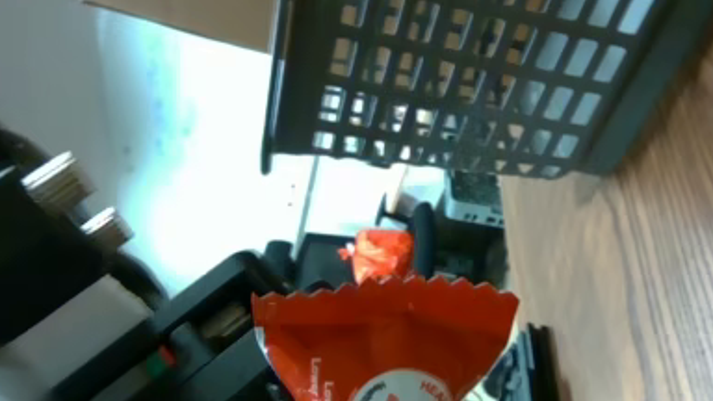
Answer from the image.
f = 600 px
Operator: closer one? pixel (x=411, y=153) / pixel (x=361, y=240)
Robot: pixel (x=411, y=153)
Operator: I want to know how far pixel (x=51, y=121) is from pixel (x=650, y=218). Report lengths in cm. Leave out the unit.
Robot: 321.6
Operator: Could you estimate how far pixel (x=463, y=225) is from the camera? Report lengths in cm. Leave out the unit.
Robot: 266.2
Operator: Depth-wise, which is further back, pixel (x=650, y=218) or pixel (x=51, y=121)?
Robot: pixel (x=51, y=121)
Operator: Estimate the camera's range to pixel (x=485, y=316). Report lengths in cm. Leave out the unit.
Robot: 9.0
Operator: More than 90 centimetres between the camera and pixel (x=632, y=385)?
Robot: Nope
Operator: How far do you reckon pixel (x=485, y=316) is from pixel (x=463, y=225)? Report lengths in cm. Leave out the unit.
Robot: 261.4
